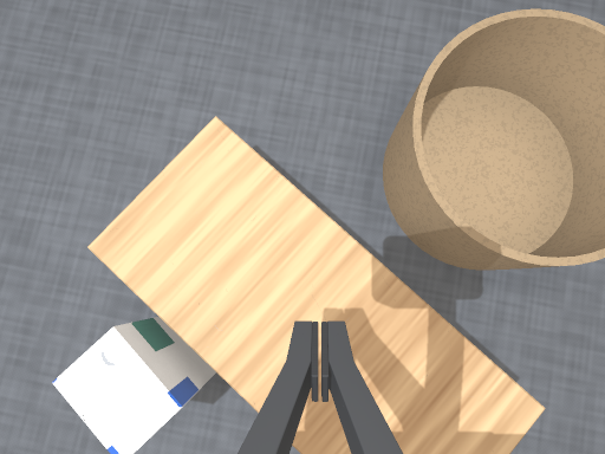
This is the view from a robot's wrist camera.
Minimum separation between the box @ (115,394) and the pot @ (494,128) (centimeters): 15
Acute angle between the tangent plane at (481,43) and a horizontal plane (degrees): 90
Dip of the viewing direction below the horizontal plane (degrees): 82
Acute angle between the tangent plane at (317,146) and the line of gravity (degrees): 90
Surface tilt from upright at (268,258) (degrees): 90
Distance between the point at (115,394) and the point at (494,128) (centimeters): 28
